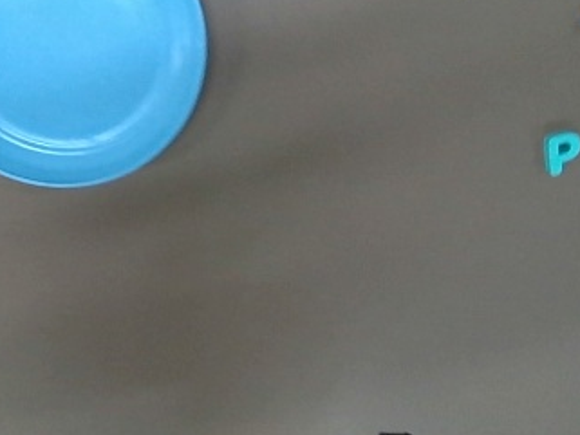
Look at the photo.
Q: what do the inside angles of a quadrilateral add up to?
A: they add up to 360 degrees.
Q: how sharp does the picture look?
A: it's a bit soft and grainy, without much fine detail.
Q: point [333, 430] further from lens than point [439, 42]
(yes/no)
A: yes
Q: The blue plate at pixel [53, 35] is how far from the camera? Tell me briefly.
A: Its depth is about 45.4cm.
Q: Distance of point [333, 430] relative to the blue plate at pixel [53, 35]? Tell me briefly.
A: Roughly 40.1cm.
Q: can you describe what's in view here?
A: there's a mostly empty grey-brown surface with part of a blue plate in the top left corner. a small teal letter p sits near the right edge, and a bit of something dark pokes in at the bottom.
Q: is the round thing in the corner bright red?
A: no, it's blue
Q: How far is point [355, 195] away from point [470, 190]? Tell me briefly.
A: Close to 8.9cm.
